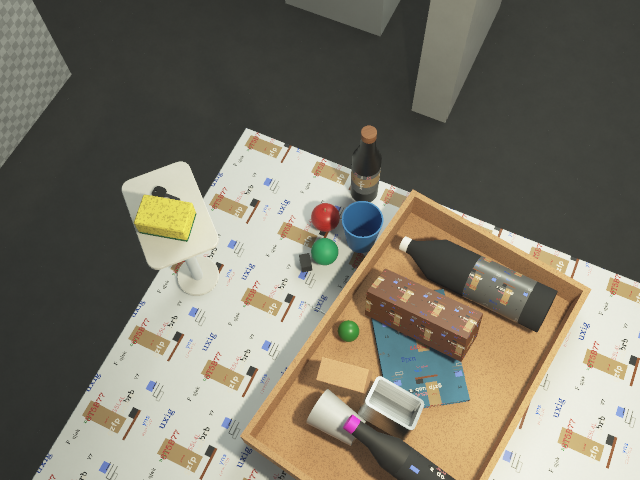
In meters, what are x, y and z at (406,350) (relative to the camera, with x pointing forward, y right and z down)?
(1.364, 0.169, 0.215)

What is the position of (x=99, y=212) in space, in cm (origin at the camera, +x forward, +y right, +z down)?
(255.2, -80.3, -10.0)

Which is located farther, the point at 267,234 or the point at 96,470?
the point at 267,234

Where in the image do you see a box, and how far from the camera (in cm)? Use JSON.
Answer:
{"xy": [423, 314], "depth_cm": 130.1}

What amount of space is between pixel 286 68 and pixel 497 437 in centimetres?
190.0

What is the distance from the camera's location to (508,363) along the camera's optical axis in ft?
4.480

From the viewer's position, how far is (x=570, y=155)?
2.622 m

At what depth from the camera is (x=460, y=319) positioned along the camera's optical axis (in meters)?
1.294

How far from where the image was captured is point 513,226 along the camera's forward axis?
2.502 m

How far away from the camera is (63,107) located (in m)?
2.751

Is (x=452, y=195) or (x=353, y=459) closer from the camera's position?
(x=353, y=459)

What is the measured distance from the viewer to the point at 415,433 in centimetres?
131.2

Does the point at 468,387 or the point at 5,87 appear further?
the point at 5,87

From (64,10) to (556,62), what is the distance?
2.051 metres

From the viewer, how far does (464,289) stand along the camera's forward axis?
4.428 ft

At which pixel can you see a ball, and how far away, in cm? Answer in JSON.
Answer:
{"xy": [348, 331], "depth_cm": 135.5}

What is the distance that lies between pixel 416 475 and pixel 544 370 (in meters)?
0.307

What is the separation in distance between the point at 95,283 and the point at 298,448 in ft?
4.500

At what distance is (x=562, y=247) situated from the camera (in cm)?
246.4
